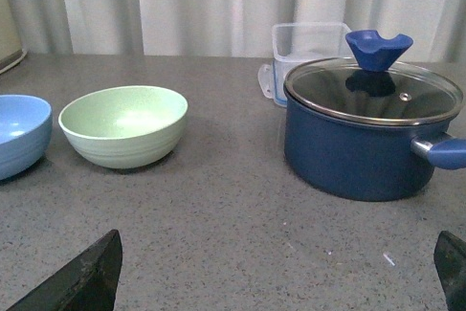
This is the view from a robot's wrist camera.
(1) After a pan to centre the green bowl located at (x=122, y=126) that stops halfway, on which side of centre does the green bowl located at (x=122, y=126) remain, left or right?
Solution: Left
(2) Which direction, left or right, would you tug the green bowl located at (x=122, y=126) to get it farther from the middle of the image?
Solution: Left
